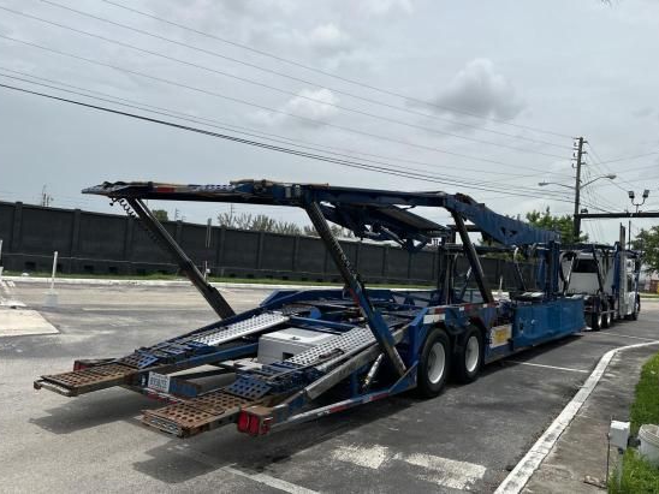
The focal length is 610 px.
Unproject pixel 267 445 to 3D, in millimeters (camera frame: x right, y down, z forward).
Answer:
(-602, 1936, 5930)

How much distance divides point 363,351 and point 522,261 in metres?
10.8

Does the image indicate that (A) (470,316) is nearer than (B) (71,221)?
Yes

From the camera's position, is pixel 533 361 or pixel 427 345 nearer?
pixel 427 345

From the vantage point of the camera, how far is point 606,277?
20331mm

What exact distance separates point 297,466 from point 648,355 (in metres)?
11.2

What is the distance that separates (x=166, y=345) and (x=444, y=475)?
12.1ft

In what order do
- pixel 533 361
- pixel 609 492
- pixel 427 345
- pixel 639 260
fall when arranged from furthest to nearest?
pixel 639 260 → pixel 533 361 → pixel 427 345 → pixel 609 492

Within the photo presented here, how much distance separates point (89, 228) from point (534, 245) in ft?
65.0

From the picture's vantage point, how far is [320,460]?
555 cm

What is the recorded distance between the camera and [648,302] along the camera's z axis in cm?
4152

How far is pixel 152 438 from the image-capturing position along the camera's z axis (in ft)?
19.6

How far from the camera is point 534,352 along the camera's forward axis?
12904 millimetres

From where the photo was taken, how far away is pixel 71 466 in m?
5.08

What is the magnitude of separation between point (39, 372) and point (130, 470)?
4055mm

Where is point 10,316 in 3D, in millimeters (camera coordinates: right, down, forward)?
(-6757, 1478, 13065)

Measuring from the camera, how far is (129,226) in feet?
90.0

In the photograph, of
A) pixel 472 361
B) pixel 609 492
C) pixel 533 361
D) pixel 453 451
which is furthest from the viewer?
pixel 533 361

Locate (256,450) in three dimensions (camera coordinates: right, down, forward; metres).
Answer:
(-0.69, 1.93, 5.78)

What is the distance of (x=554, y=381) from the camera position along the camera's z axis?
32.5 feet

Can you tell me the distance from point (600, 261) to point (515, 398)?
1300 cm

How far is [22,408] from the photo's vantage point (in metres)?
6.68
